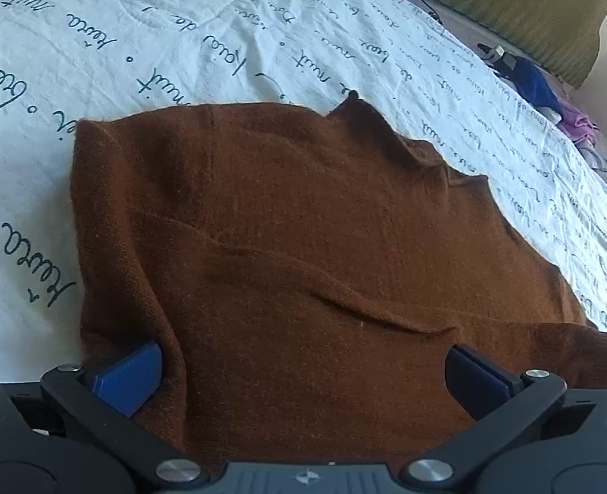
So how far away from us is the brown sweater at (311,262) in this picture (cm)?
21.3 cm
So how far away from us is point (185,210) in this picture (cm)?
19.0 cm
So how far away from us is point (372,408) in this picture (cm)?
18.2 cm
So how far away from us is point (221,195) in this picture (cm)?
20.7 cm
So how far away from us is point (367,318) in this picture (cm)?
21.1 cm
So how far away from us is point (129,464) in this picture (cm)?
6.1 cm
